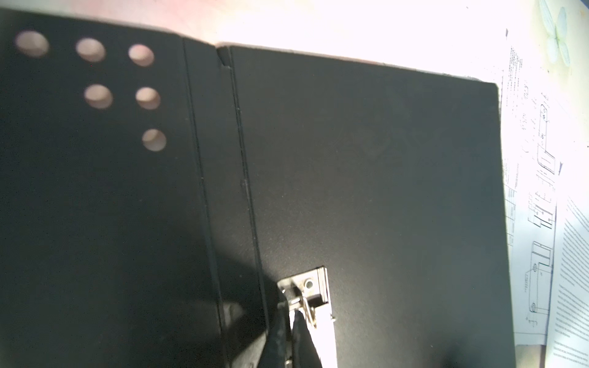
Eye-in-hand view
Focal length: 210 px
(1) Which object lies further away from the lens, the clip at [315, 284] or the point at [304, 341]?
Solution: the clip at [315, 284]
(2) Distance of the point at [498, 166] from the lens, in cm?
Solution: 19.8 cm
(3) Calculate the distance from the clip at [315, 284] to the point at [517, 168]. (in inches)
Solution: 10.7 in
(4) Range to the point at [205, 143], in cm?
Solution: 8.7 cm
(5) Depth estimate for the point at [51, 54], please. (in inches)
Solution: 2.7 in
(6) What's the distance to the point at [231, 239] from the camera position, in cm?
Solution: 9.1 cm
